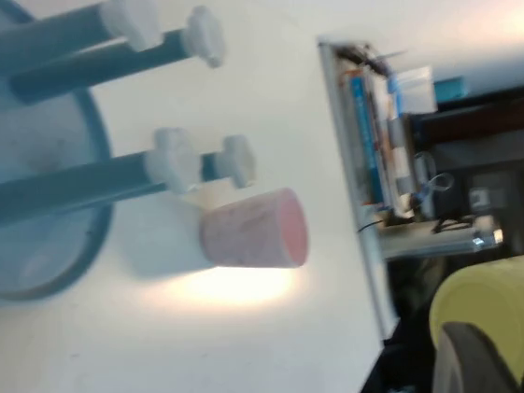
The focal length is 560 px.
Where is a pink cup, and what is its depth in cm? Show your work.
Location: (258, 231)
Opposite edges: (200, 228), (306, 228)
Size in the image = 306 − 200 = 106 px
True size ≈ 10.6 cm
Distance from the camera = focal length × true size / size in the image = 560 × 10.6 / 106 = 56.0 cm
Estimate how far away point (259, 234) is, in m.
0.513
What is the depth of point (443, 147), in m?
2.448
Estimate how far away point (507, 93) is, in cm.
228.3
